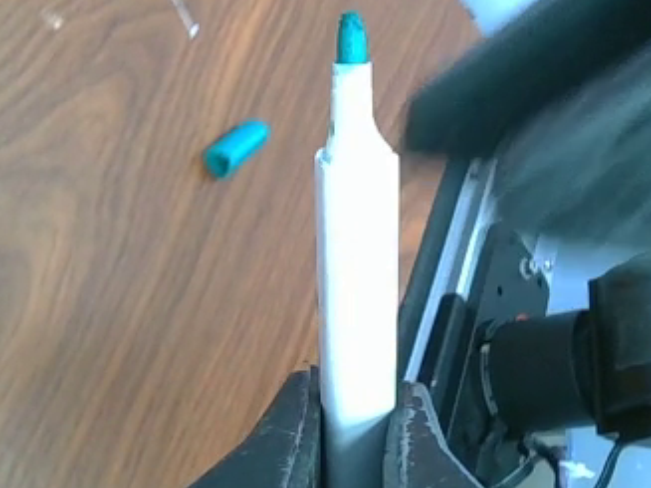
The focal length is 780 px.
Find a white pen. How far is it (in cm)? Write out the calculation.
Location: (357, 166)
Opposite edges: (321, 331), (395, 331)
Apparent size = 395 - 321 = 74 px
True size ~ 1.1 cm
Distance from the camera = focal length * true size / apparent size = 780 * 1.1 / 74 = 11.6 cm
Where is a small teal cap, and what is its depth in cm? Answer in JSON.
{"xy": [233, 150], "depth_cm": 30.8}
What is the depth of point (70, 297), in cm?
25.0
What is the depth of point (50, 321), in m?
0.243
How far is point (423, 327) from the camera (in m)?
0.417
